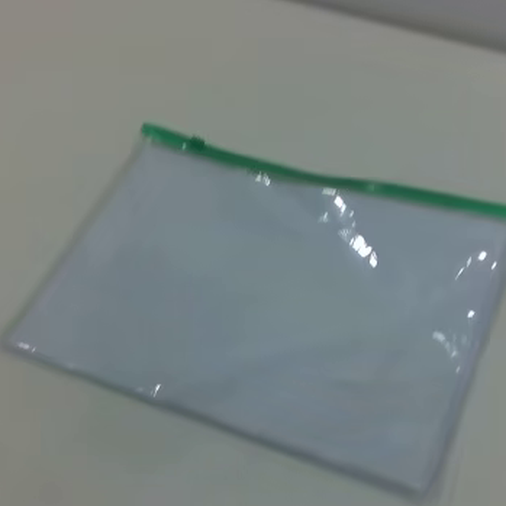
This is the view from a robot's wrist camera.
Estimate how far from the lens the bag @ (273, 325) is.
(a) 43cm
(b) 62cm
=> b
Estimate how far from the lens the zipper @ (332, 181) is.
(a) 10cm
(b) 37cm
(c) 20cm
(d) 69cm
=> d
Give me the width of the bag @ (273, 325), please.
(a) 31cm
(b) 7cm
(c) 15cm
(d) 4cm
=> a
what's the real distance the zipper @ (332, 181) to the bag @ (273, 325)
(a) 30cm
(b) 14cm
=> b
